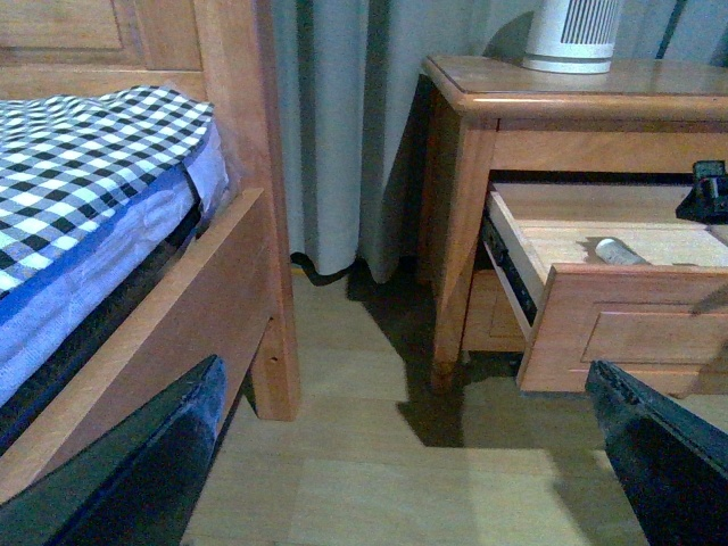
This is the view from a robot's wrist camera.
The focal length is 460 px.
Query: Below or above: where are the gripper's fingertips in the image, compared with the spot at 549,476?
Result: In the image, the gripper's fingertips are above the spot at 549,476.
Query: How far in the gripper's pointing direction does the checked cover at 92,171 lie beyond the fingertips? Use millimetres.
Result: Around 211 millimetres forward.
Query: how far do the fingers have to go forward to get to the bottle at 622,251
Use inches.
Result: Estimated 12.6 inches.
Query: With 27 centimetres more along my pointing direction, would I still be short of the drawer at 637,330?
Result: no
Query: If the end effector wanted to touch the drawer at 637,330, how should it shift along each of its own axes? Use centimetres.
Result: Shift 18.7 centimetres right, 12.2 centimetres down and 18.2 centimetres forward.
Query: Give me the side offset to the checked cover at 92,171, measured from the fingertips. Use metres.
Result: 0.184 metres left or so.
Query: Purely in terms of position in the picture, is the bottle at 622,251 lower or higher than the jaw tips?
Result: The bottle at 622,251 is higher in the picture.
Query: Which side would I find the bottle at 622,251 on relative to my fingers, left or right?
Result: Right, I think.
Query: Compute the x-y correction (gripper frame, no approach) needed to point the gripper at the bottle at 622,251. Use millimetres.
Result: Aligning the claw with the bottle at 622,251 in the tool frame takes 246 millimetres right and 129 millimetres down.
